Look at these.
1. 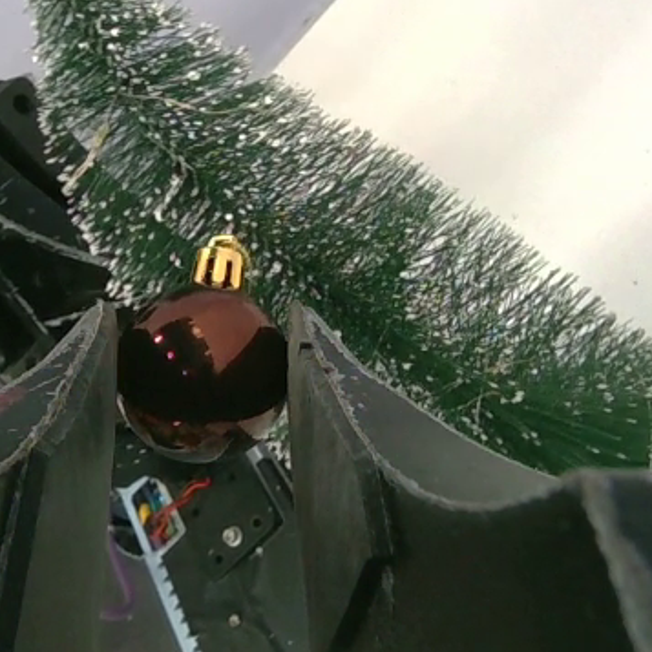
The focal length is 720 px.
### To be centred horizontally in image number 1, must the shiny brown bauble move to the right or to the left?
right

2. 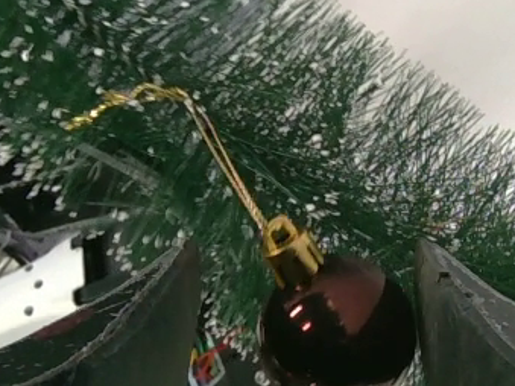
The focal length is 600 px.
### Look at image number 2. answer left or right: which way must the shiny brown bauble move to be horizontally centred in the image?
left

